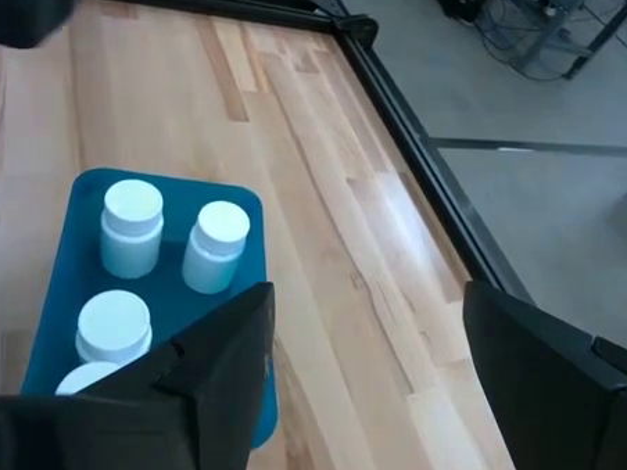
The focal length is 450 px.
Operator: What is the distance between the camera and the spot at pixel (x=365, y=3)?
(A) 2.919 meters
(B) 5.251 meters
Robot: (A) 2.919 meters
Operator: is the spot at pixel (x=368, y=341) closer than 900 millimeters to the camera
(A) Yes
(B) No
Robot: (A) Yes
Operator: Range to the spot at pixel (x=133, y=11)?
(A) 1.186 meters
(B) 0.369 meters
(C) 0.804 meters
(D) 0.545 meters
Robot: (D) 0.545 meters
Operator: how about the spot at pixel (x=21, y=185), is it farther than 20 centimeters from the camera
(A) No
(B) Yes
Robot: (B) Yes
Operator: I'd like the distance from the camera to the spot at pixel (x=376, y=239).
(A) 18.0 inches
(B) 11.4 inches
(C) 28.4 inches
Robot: (A) 18.0 inches
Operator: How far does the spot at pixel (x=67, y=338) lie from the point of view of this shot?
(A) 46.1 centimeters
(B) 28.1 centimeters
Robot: (B) 28.1 centimeters
